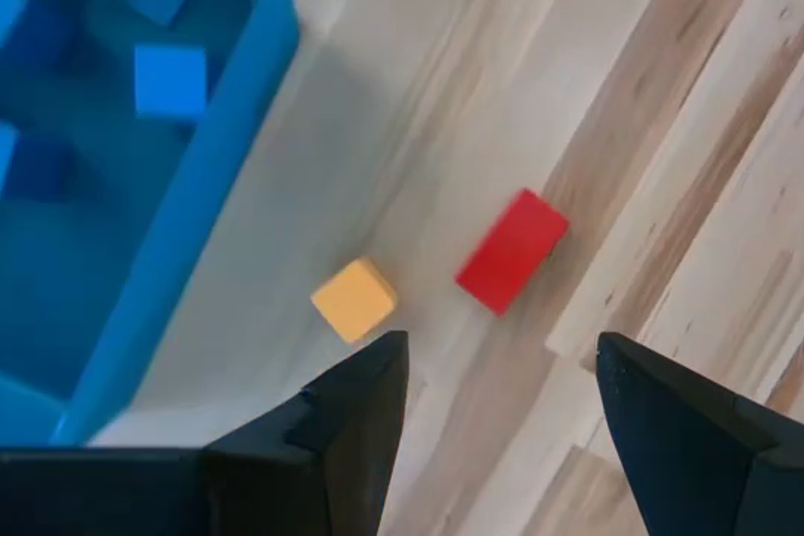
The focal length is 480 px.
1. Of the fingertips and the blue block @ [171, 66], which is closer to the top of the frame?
the blue block @ [171, 66]
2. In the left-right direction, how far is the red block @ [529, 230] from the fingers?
20 millimeters right
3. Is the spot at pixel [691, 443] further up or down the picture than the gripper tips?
down
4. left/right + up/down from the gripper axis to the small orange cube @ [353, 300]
64 millimeters left and 33 millimeters down
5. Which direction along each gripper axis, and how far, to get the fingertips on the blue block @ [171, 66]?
140 millimeters left, 69 millimeters up and 131 millimeters forward
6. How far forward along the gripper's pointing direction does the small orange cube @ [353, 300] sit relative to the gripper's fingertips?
about 110 millimeters
